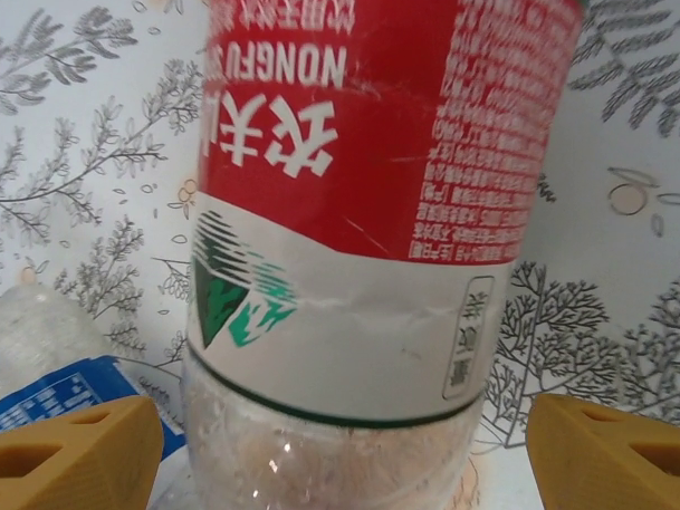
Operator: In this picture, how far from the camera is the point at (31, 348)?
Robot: 0.137 metres.
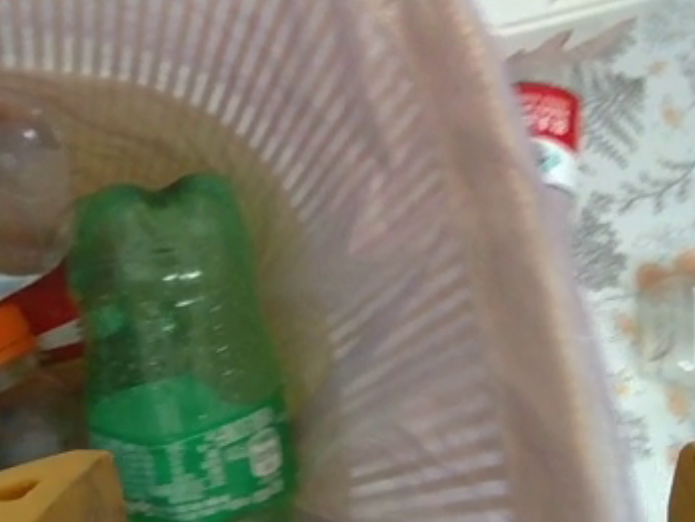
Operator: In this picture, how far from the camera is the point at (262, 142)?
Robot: 0.242 metres.
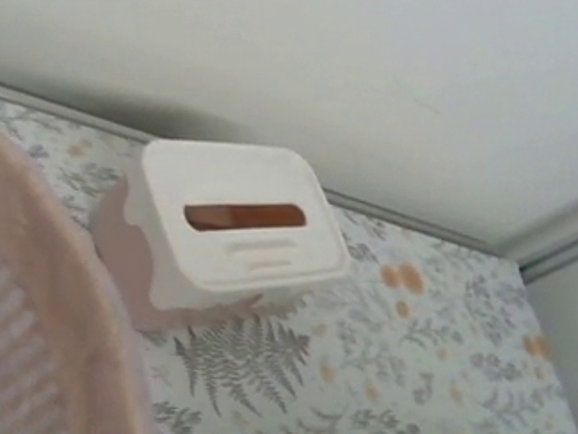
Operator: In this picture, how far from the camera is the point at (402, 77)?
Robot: 0.720 metres.
